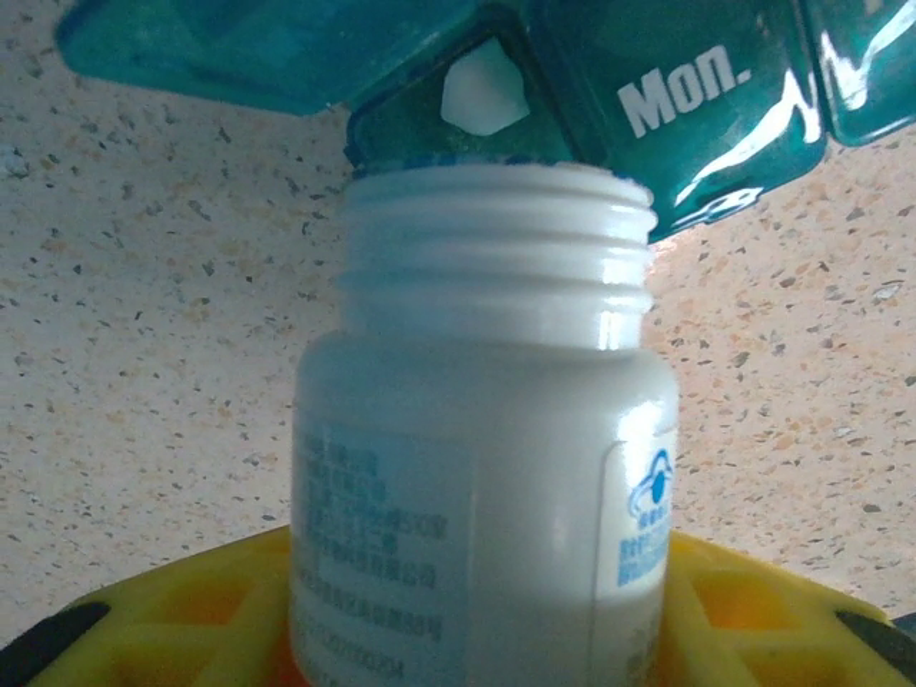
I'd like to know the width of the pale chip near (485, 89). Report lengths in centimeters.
It's about 1.1 cm across.

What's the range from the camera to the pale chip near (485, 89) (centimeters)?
Close to 6.8 cm.

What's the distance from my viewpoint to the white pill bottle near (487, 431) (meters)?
Maybe 0.050 m.

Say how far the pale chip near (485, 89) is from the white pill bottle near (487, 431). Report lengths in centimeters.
roughly 4.3 cm

